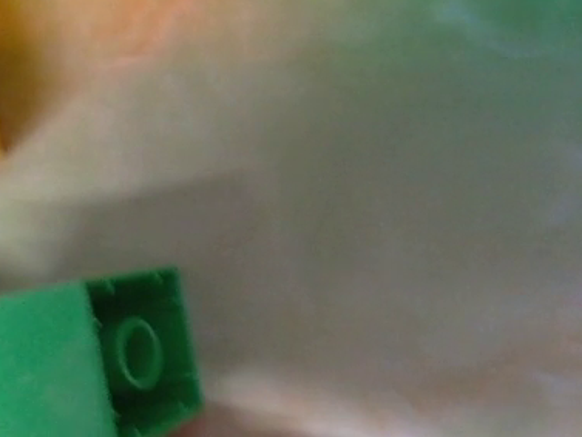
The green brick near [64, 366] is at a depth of 0.100 metres.
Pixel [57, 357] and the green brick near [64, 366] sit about 0.002 metres from each other.
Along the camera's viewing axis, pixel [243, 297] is 0.123 metres out.
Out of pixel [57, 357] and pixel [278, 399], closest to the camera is pixel [57, 357].
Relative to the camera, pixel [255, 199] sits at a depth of 0.122 metres.
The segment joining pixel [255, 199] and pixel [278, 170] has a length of 0.008 metres.
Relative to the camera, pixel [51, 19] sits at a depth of 0.139 metres.
